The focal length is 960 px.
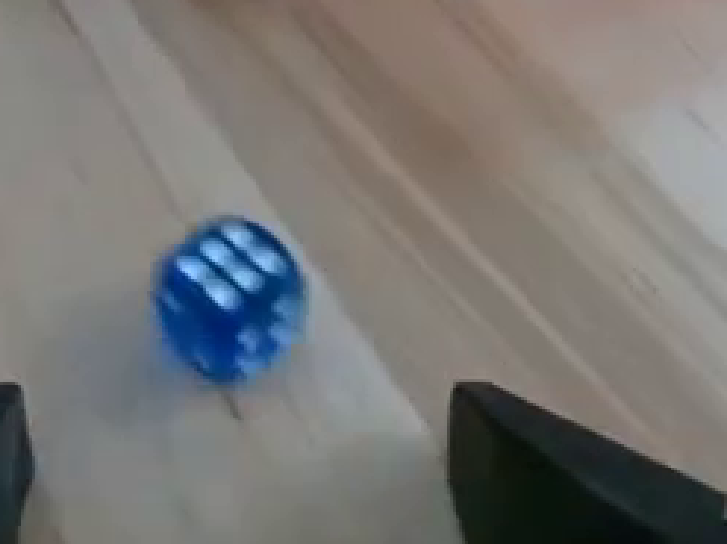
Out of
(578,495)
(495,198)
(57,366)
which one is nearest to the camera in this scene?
(578,495)

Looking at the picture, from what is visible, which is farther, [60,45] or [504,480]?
[60,45]

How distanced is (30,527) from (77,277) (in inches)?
1.33

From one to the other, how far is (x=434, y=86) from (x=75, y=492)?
0.272 ft

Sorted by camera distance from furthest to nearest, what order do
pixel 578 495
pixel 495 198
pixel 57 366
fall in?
pixel 495 198, pixel 57 366, pixel 578 495

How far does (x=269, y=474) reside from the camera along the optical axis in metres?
0.108

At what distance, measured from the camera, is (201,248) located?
4.34 inches

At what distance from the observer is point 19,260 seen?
0.392 feet

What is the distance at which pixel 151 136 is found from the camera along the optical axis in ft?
0.445

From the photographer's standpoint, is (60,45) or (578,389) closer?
(578,389)

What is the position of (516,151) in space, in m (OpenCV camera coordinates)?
(0.021, -0.018, 0.145)

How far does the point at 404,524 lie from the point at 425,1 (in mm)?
91

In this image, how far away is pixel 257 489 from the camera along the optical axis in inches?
4.22

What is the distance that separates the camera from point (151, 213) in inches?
5.03

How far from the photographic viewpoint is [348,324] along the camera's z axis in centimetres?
12.2

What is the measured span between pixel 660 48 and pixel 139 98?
0.083 meters

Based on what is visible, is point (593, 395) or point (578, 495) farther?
point (593, 395)

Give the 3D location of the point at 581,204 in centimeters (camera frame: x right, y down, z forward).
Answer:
(2.9, -0.9, 14.0)

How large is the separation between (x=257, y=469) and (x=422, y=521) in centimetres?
1.9

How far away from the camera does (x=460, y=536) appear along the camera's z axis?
10.8cm

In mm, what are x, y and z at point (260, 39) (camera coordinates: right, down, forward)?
(-17, -37, 152)

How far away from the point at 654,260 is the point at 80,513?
8.2 centimetres

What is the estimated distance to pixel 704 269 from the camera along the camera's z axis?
0.449 feet
